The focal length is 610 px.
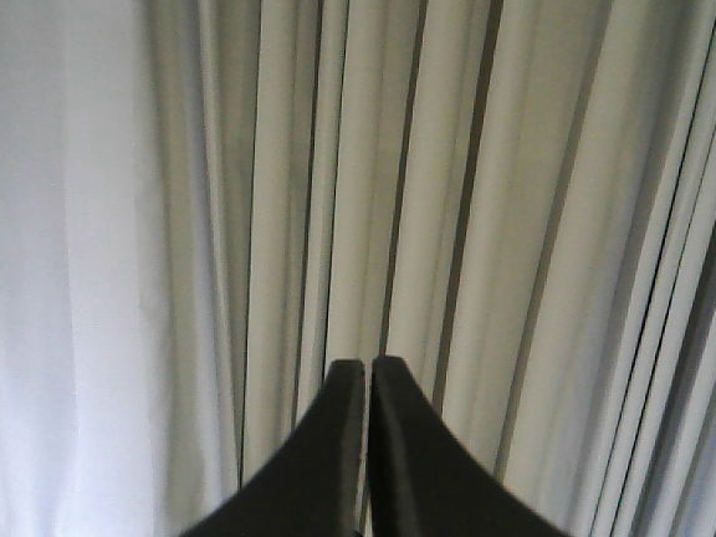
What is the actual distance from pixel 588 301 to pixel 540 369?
142 mm

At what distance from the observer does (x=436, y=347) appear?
1110 millimetres

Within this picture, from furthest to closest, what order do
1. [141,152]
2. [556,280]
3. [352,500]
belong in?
1. [556,280]
2. [141,152]
3. [352,500]

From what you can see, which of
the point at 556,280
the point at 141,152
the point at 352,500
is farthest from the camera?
the point at 556,280

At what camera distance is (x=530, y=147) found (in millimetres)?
964

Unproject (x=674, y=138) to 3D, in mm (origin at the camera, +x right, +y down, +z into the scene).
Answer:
(464, -191, 899)

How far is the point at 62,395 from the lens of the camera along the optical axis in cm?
98.3

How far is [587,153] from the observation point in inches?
37.07

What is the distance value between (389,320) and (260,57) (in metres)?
0.47

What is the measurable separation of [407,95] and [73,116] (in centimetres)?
49.1

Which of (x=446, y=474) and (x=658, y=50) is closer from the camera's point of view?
(x=446, y=474)

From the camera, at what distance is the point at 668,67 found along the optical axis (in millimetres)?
897

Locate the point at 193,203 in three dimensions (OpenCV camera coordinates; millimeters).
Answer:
(-262, -105, 986)

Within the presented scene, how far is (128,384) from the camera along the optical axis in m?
0.97

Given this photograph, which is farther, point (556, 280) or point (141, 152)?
point (556, 280)

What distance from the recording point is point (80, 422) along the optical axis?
99.5cm

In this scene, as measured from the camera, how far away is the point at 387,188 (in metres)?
1.01

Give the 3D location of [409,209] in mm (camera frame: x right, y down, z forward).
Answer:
(83, -96, 989)

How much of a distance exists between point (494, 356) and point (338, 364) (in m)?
1.02

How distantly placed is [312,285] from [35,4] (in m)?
0.56

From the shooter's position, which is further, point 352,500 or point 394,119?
point 394,119

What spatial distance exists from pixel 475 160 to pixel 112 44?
0.56 meters

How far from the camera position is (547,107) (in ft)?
3.08
